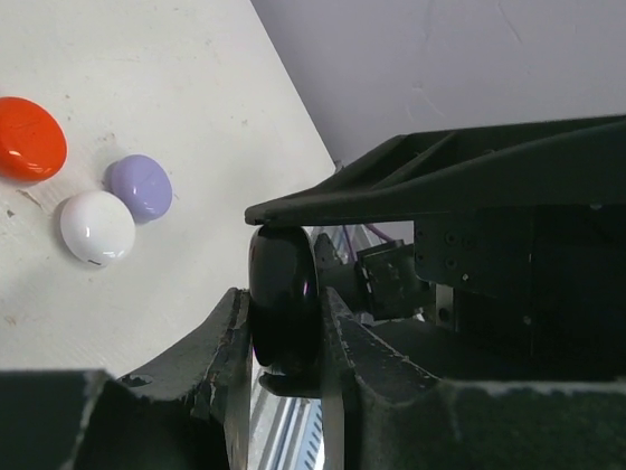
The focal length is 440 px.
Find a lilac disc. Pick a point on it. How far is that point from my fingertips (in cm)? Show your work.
Where the fingertips would meet: at (286, 297), depth ≈ 14.9 cm
Lilac disc: at (141, 184), depth ≈ 31.1 cm
Ahead = object depth - fingertip depth = 31.1 - 14.9 = 16.2 cm
Right of the fingertips ≈ -10.3 cm
Down from the fingertips ≈ -6.0 cm
Straight-line distance = √(ahead² + right² + down²) = √(16.2² + (-10.3)² + (-6.0)²) = 20.1 cm
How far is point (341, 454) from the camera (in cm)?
7.7
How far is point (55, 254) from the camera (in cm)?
26.1
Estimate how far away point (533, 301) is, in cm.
14.8
